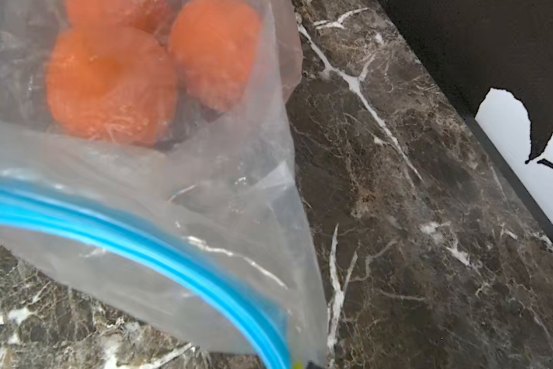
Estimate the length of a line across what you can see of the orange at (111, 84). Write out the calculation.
Physical size ≈ 6.6 cm
Opposite edges: (108, 140), (115, 27)
Size in the image = √((115 − 108)² + (140 − 27)²) = 113 px
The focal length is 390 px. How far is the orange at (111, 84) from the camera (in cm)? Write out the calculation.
Distance from the camera = focal length × physical size ÷ size in the image = 390 × 6.6 ÷ 113 = 22.8 cm
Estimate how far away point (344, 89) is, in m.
0.352
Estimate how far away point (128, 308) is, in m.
0.234
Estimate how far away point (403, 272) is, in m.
0.286
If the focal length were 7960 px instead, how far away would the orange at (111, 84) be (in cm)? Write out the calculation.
Distance from the camera = focal length × physical size ÷ size in the image = 7960 × 6.6 ÷ 113 = 464.9 cm
